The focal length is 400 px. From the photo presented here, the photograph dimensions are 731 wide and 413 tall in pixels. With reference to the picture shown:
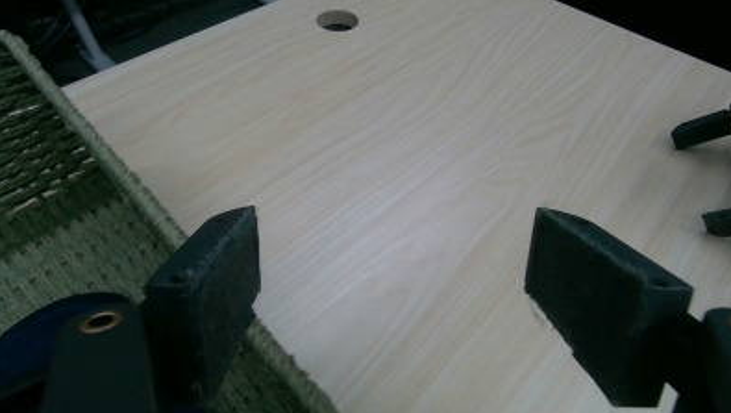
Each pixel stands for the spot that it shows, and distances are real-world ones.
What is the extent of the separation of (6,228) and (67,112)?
0.157 m

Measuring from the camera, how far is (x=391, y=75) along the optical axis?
41.0 cm

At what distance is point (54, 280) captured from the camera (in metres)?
0.251

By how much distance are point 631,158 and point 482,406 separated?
0.873 feet

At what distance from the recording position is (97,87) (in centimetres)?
37.3

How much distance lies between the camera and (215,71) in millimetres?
398

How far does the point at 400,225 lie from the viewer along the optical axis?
29.8cm

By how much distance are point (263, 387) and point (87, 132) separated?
157 millimetres

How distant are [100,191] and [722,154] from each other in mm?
528

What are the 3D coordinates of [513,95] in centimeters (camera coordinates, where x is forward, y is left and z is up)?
(40.2, -14.7, 11.1)

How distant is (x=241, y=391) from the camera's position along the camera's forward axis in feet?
0.723

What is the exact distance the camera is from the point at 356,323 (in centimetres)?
25.2

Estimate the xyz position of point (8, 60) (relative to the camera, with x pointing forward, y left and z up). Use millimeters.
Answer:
(226, 205, 84)

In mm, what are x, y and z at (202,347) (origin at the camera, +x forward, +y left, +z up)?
(69, 28, -24)

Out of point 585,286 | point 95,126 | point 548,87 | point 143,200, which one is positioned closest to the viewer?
point 585,286

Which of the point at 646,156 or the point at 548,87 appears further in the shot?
the point at 548,87

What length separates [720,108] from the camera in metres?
0.409

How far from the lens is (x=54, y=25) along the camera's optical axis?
4.809 ft

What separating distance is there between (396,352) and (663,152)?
31.1cm

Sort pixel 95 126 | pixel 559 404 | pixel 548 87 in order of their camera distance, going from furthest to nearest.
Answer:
pixel 548 87 > pixel 95 126 > pixel 559 404

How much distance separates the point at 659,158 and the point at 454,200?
0.203m

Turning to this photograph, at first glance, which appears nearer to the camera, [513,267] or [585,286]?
[585,286]

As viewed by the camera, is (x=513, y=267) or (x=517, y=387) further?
(x=513, y=267)
